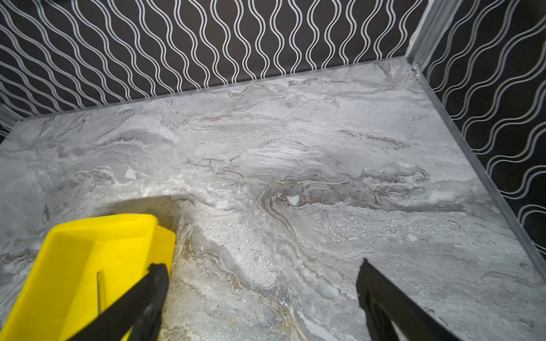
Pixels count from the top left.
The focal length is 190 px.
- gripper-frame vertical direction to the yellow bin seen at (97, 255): down
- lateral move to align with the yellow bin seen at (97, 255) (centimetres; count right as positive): -30.2
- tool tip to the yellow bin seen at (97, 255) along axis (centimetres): 17.4
